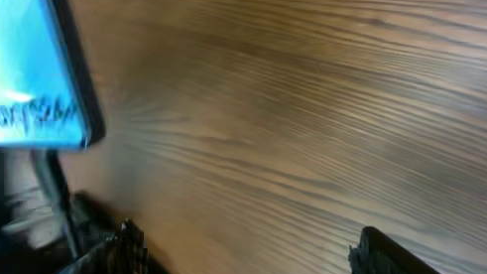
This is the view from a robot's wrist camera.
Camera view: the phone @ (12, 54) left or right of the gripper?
left

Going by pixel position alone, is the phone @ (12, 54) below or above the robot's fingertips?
above

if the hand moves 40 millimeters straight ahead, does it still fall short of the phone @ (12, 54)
no

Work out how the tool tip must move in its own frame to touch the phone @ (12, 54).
75 millimeters to the left, then 50 millimeters up, then 26 millimeters forward

